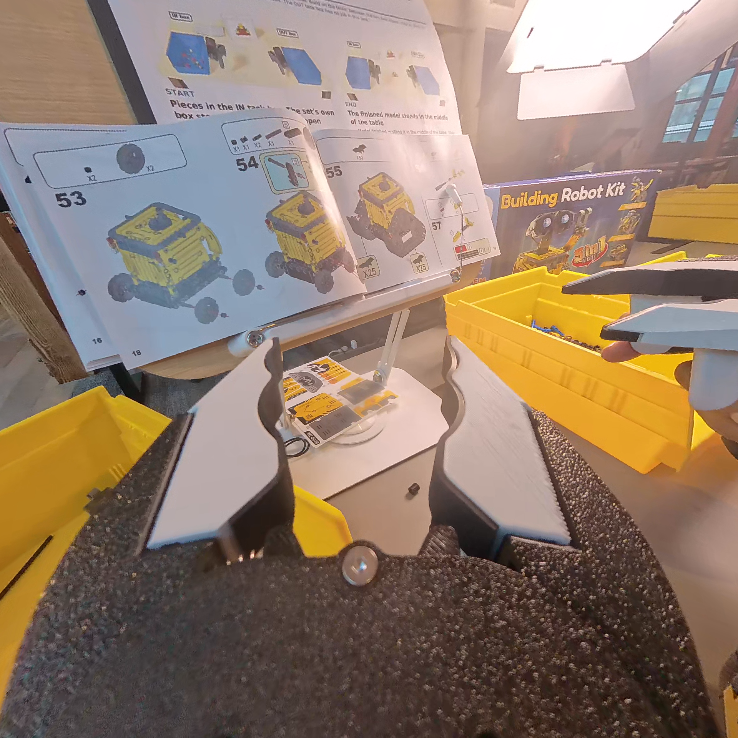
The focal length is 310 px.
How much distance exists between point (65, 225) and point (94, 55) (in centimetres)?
10.4

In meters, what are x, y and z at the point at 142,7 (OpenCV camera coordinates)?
(-0.138, -0.220, 0.189)

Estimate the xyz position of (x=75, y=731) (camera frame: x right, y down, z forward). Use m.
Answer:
(-0.035, 0.043, 0.037)

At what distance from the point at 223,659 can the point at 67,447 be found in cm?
34.0

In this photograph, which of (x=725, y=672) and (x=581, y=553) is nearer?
(x=581, y=553)

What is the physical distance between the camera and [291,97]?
233mm

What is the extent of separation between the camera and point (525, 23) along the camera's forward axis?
15.46 inches

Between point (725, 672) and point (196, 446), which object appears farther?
point (725, 672)

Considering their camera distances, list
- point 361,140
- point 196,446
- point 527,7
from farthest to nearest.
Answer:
point 527,7
point 361,140
point 196,446

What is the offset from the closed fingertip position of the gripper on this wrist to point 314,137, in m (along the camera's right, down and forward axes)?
(-0.041, -0.163, 0.084)

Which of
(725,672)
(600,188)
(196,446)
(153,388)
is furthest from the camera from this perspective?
(153,388)

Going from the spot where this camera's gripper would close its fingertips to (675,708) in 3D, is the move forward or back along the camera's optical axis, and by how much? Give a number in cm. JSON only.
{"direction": "back", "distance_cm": 11.2}

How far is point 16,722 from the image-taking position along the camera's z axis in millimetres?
40

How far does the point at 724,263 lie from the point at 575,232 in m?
0.385

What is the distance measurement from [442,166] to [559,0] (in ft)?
0.976

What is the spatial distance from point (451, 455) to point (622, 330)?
5.12 inches

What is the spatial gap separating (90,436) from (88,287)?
0.186 m

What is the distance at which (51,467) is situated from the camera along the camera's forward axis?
0.873 ft

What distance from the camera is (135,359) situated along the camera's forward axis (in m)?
0.183

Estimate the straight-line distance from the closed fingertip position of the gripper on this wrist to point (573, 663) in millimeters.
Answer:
126

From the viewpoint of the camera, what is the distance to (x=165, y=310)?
0.613 ft

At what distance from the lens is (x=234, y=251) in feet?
0.641

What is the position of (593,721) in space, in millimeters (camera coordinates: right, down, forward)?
(27, 43, 38)

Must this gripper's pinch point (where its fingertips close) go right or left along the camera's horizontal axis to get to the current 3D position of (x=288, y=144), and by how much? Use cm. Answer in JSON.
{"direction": "left", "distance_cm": 5.3}

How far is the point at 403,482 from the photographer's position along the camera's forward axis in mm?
294

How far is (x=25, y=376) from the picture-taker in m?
2.049

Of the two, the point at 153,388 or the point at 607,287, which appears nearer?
the point at 607,287
